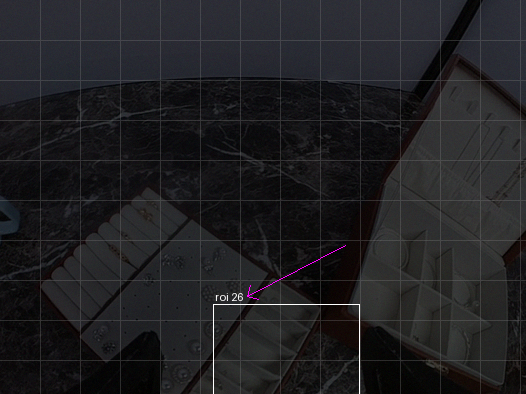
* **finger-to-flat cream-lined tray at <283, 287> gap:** 15 cm.
